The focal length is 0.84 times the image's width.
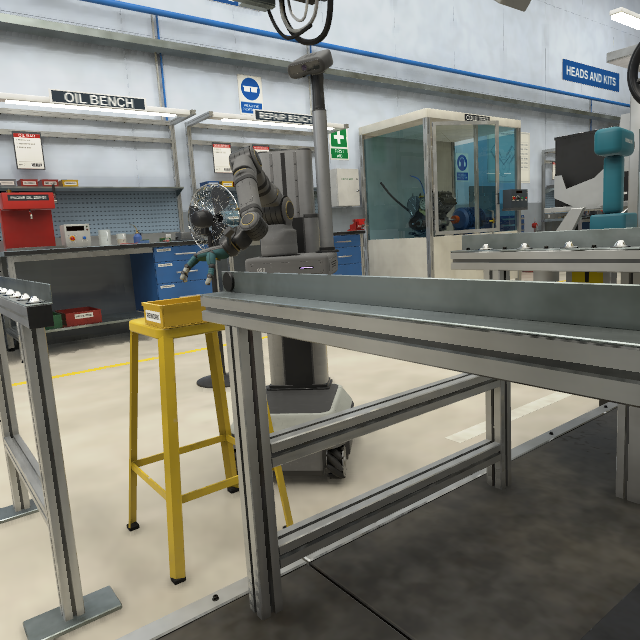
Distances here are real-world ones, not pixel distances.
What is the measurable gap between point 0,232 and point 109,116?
58.23 inches

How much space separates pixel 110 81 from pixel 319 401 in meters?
4.57

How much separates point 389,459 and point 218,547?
0.77 m

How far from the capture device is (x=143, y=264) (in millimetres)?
5122

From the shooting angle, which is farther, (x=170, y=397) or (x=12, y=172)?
(x=12, y=172)

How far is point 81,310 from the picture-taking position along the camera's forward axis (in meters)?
5.06

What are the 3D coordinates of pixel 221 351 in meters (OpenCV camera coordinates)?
(-0.602, 0.193, 3.333)

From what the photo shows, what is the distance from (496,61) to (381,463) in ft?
28.09

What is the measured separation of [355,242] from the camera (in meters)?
6.29

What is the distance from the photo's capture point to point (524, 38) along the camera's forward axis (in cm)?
912.0

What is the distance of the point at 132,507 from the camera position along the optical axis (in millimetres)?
1679

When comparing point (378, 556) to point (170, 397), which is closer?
point (378, 556)

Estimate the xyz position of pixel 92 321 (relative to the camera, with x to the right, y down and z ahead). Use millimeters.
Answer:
(-1987, 13, 4758)

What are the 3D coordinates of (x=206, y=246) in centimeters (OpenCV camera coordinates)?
(-107.7, -69.7, 517.0)

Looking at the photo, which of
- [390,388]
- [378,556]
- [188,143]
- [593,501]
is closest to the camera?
[378,556]

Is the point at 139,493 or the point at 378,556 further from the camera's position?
the point at 139,493

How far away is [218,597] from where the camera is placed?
1013 millimetres

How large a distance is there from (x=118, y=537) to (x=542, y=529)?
1195 mm

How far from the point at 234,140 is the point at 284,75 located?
1.06 m

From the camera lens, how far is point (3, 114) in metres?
4.72

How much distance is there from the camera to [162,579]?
1.42 metres

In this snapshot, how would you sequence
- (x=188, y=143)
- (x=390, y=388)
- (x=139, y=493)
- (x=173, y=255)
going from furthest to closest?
1. (x=188, y=143)
2. (x=173, y=255)
3. (x=390, y=388)
4. (x=139, y=493)

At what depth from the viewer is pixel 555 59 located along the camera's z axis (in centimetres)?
972.7
